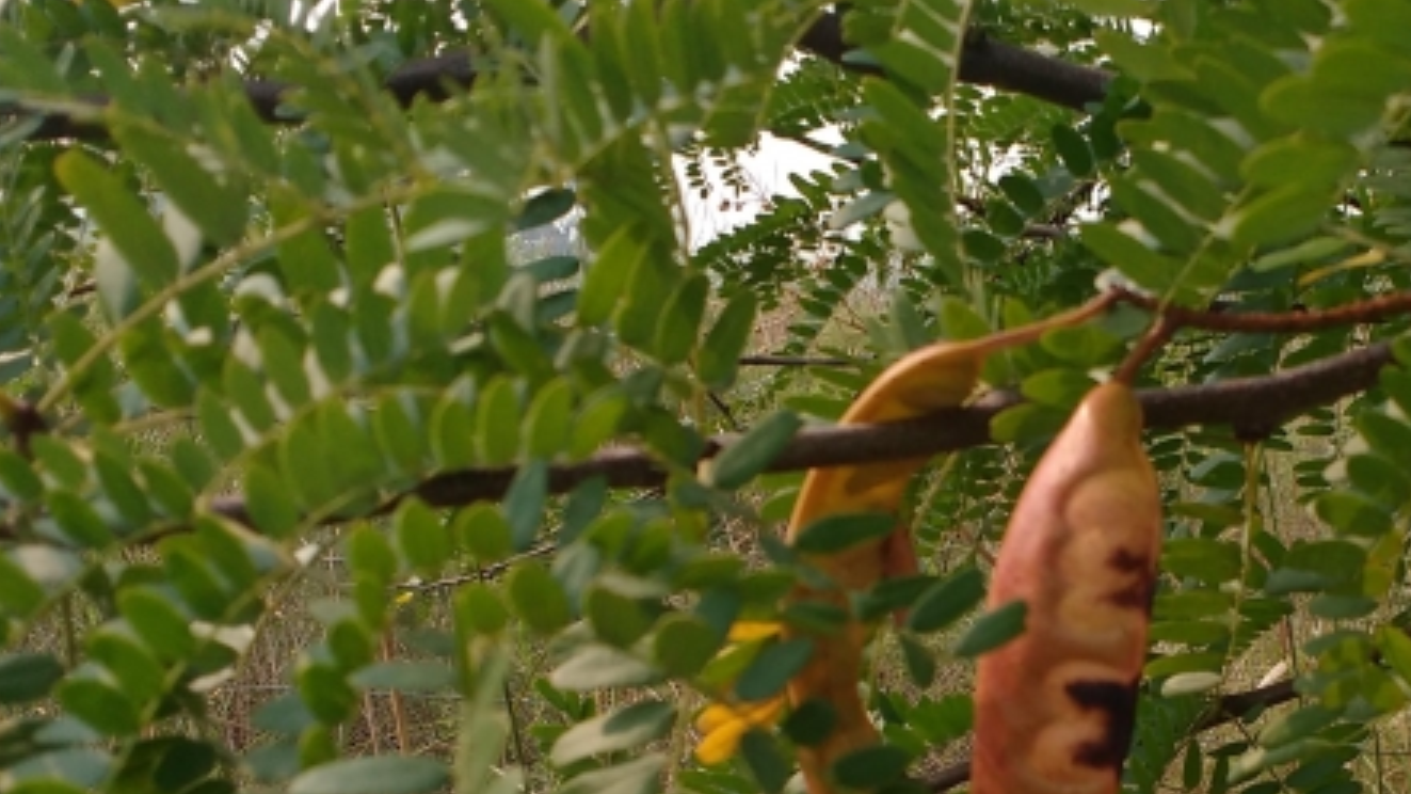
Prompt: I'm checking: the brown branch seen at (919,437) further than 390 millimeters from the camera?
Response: Yes

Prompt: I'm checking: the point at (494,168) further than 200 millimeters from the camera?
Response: Yes

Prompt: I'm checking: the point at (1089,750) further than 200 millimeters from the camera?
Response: Yes

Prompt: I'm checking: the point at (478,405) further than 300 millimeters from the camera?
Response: Yes

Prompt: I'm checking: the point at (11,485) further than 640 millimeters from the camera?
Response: No

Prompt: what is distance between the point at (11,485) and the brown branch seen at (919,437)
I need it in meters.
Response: Around 0.122 meters, point to point.

